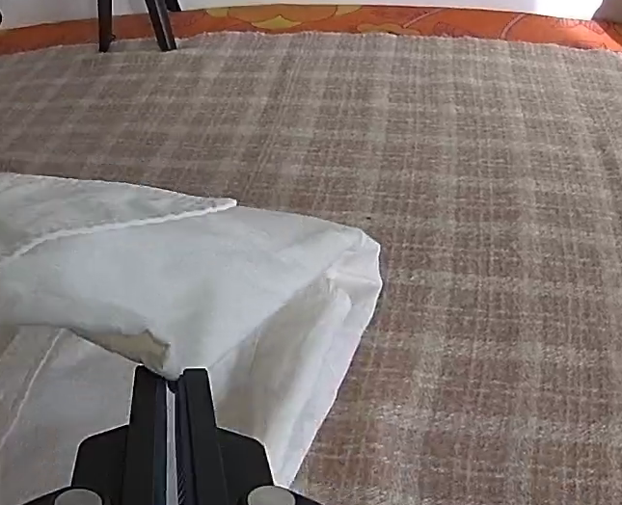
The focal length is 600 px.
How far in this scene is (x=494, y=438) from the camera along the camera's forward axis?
236mm

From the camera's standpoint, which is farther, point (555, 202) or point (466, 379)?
point (555, 202)

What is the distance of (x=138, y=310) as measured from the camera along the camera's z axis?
126mm

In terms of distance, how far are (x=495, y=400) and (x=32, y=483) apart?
0.642 feet

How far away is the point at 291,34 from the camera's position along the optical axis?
49.8 cm

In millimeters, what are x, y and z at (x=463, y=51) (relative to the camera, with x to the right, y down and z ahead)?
(131, -160, 459)

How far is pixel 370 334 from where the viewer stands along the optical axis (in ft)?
0.912

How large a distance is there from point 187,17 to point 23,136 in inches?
9.11

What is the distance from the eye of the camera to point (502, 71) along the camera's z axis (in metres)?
0.435

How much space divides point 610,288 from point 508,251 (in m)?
0.061

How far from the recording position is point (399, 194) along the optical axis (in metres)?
0.344

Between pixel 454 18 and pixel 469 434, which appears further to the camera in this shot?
pixel 454 18

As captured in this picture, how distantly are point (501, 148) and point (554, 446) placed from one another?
0.661 ft

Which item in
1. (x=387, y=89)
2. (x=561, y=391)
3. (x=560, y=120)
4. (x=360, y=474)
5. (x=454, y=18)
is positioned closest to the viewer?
(x=360, y=474)

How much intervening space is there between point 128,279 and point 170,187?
241 millimetres

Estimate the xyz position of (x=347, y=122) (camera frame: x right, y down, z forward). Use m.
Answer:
(0.027, -0.087, 0.397)

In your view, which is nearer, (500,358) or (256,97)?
(500,358)

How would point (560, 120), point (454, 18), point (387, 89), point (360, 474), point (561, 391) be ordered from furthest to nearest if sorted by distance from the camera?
1. point (454, 18)
2. point (387, 89)
3. point (560, 120)
4. point (561, 391)
5. point (360, 474)

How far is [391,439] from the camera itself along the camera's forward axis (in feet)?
0.779

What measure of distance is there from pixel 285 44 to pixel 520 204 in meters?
0.256

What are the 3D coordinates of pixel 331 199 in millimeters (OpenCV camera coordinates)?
(12, -30, 343)

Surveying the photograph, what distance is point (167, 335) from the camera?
0.124 meters

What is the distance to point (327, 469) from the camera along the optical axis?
231mm
